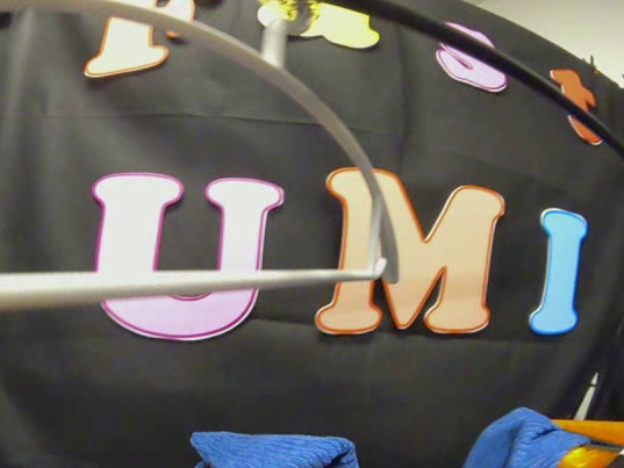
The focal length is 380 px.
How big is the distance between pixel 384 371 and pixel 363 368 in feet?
0.125

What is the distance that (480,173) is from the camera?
64.7cm

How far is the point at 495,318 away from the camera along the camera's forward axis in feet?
2.055

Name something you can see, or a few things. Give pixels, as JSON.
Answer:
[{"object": "bare white hanger", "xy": [8, 281]}]

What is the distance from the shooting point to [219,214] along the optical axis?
57.9cm

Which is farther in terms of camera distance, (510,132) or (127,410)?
(510,132)

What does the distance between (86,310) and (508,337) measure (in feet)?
2.476

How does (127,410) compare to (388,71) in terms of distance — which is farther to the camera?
(388,71)

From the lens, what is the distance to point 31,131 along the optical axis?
0.501 metres

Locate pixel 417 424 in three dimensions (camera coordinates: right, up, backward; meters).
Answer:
(0.207, -0.370, -0.566)

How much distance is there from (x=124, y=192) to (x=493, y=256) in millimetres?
653

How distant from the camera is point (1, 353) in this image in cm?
42.4

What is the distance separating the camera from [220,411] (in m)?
0.519

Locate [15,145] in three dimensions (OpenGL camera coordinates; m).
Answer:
(-0.501, 0.209, -0.488)

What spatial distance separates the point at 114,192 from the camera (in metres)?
0.537

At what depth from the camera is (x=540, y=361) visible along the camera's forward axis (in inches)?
23.44

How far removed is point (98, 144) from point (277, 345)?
0.486 metres

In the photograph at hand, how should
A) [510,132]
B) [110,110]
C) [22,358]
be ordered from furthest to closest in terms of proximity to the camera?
[510,132] → [110,110] → [22,358]
